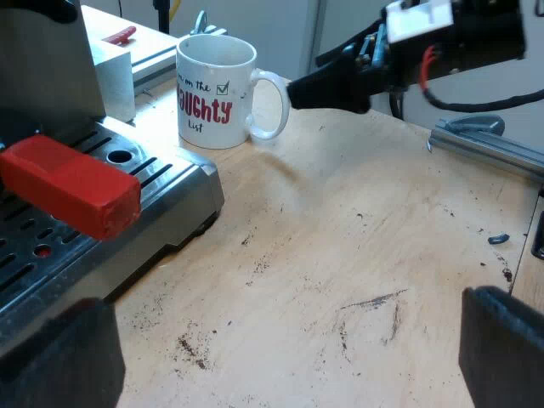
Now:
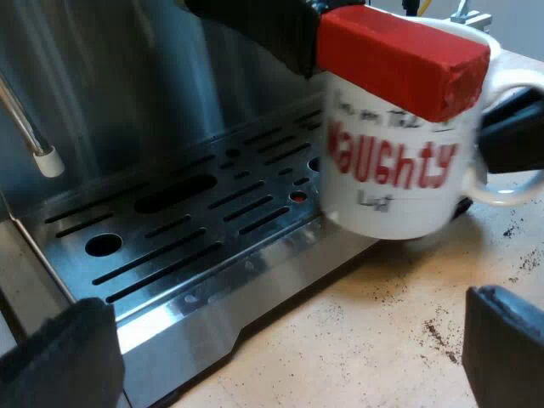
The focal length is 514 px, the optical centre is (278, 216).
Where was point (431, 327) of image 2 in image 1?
[183, 342]
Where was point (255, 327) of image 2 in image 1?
hidden
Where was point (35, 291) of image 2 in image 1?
out of view
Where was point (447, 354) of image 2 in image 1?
[197, 362]
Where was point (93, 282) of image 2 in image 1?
out of view
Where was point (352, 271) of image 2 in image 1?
[111, 304]
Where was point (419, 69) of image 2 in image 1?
[80, 206]
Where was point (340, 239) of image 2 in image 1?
[90, 284]
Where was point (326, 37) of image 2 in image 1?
[6, 171]
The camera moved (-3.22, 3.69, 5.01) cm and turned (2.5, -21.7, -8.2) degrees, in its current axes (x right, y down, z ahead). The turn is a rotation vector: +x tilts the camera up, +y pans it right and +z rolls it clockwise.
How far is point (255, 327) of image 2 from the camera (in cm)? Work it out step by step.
Match in image 1: hidden, so can't triangulate
Depth: about 30.5 cm
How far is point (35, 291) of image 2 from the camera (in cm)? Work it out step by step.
Match in image 1: out of view, so can't triangulate
Depth: about 25.5 cm
